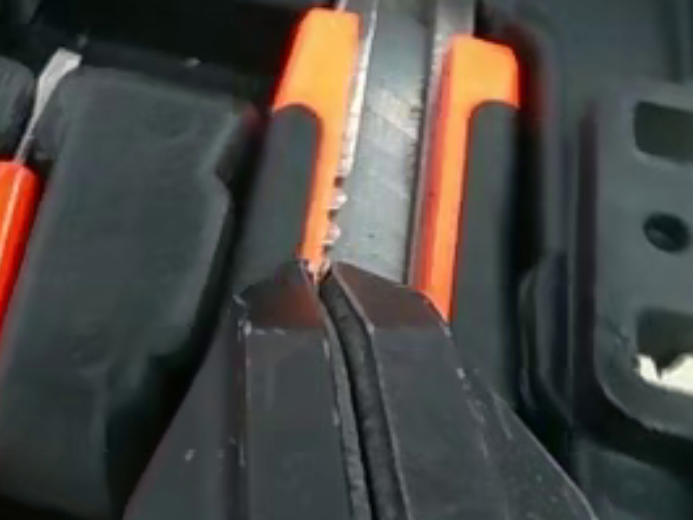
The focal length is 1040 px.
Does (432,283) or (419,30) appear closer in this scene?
(432,283)

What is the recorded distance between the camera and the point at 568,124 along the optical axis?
120 mm

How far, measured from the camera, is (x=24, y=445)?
0.301 ft

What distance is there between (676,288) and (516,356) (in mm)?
17

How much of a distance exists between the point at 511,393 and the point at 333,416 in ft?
0.137

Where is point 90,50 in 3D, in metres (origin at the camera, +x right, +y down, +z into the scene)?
(-0.034, -0.028, 0.136)

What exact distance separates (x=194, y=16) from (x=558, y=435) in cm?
7.1

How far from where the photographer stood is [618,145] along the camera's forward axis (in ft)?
0.374

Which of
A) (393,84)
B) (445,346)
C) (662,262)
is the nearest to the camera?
(445,346)

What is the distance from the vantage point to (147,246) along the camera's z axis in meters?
0.104

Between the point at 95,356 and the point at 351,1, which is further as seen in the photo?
the point at 351,1

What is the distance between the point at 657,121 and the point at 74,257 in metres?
0.066

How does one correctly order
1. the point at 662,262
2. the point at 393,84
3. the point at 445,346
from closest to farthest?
the point at 445,346 → the point at 662,262 → the point at 393,84

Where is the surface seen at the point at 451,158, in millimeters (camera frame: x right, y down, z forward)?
(11, -11, 119)

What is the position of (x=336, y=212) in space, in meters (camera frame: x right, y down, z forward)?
(-0.001, -0.005, 0.116)

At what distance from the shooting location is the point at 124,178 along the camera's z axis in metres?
0.108

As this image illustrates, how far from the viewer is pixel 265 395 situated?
7.0cm

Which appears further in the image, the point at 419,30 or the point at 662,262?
the point at 419,30

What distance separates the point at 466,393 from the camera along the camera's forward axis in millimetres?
76

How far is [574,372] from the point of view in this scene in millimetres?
102

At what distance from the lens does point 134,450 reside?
0.314 ft

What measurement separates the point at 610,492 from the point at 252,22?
0.074 m
